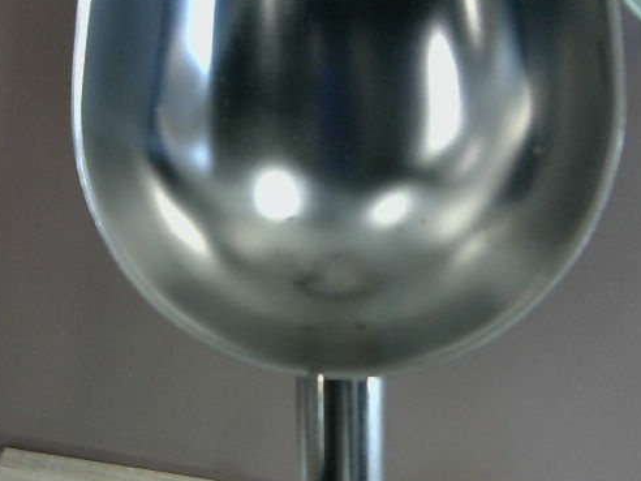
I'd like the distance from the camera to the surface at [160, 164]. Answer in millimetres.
116 millimetres
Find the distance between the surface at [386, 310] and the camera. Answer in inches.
4.5 inches
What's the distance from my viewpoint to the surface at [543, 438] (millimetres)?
525 millimetres
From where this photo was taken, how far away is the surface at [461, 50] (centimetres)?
12.2 centimetres
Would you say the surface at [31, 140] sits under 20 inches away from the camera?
yes
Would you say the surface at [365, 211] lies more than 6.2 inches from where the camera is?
no
